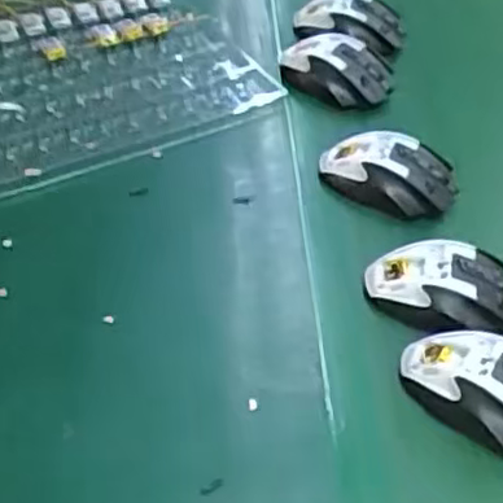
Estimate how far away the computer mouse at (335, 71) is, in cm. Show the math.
Endpoints: (284, 49), (387, 100)
Real size ≈ 11.5 cm
Size in the image = √((387 − 284)² + (100 − 49)²) = 115 px
Focal length ≈ 810 px
Distance from the camera = focal length × real size / size in the image = 810 × 11.5 / 115 = 81.0 cm
